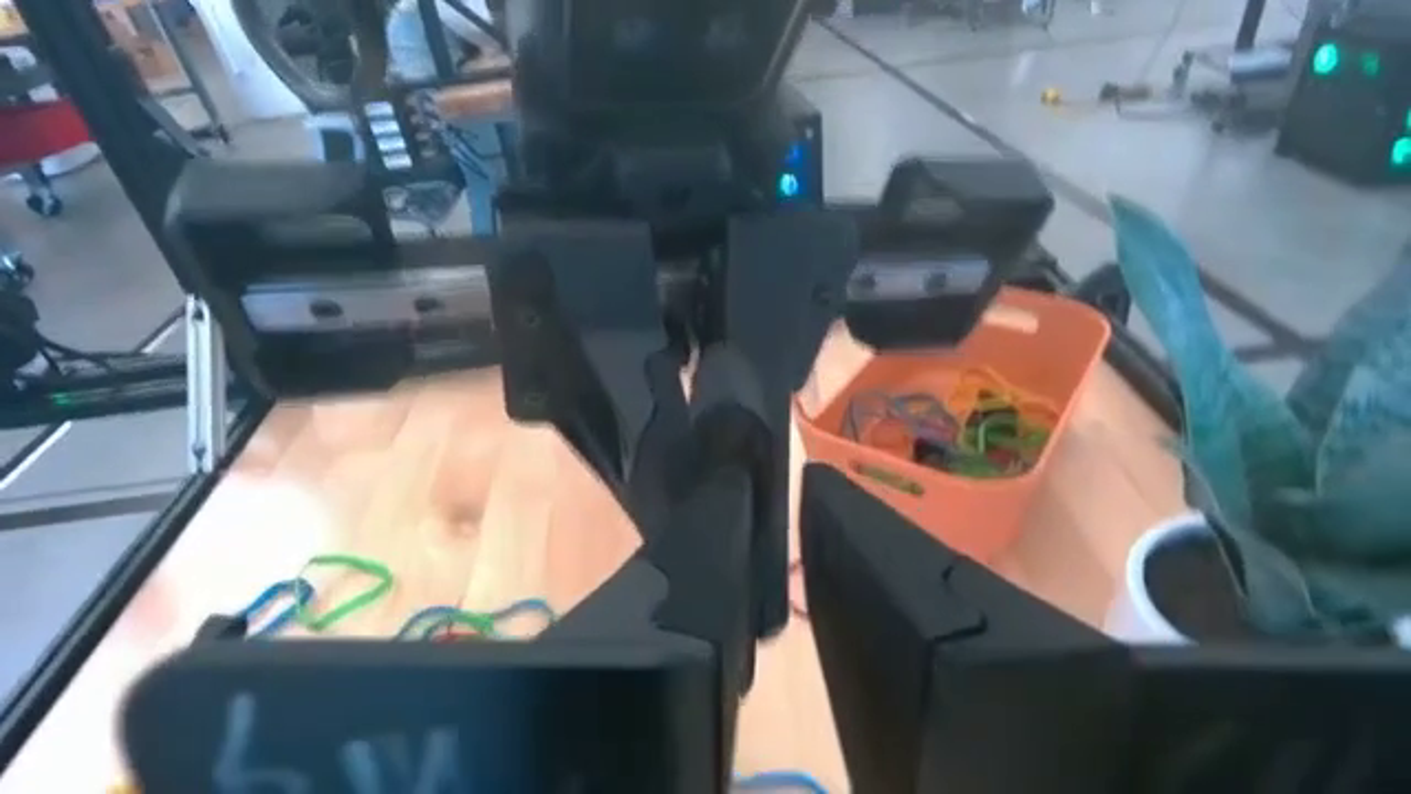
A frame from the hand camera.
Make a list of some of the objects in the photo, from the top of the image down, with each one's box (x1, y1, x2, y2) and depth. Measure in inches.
potted plant: [1107, 198, 1411, 646], 9.5 in
green rubber band: [972, 417, 1049, 454], 19.0 in
green rubber band: [295, 554, 395, 633], 18.1 in
blue rubber band: [240, 578, 315, 637], 18.0 in
blue rubber band: [395, 607, 494, 640], 16.8 in
green rubber band: [421, 611, 496, 640], 16.5 in

